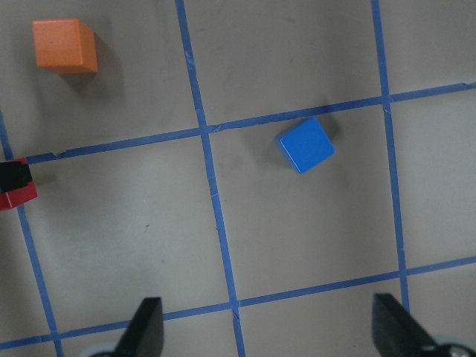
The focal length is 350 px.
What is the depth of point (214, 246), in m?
0.461
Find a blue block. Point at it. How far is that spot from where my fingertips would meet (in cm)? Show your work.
Where the fingertips would meet: at (264, 303), depth ≈ 16.0 cm
Blue block: at (306, 145), depth ≈ 39.8 cm
Forward = object depth - fingertip depth = 39.8 - 16.0 = 23.8 cm
Right of the fingertips ≈ 6.6 cm
Down from the fingertips ≈ -9.6 cm
Total distance = √(forward² + right² + down²) = √(23.8² + 6.6² + (-9.6)²) = 26.5 cm
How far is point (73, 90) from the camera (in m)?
0.424
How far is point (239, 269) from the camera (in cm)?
46.8
